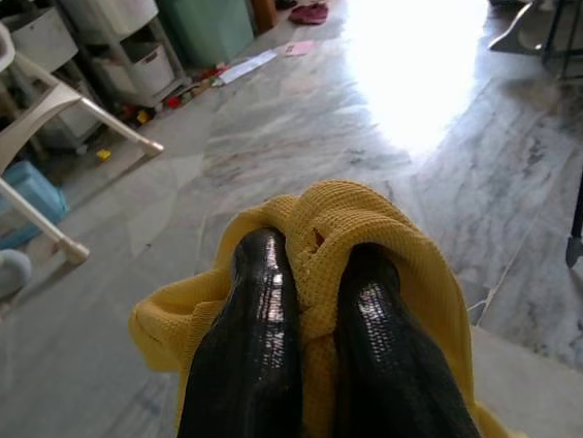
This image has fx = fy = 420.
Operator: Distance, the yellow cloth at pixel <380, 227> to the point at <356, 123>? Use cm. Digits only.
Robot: 135.9
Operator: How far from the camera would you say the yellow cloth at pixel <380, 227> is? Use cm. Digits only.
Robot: 7.3
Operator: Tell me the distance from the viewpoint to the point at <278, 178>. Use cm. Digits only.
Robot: 128.4
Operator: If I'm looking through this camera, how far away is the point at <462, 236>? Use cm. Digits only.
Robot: 98.6
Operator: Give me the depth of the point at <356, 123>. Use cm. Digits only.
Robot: 138.2
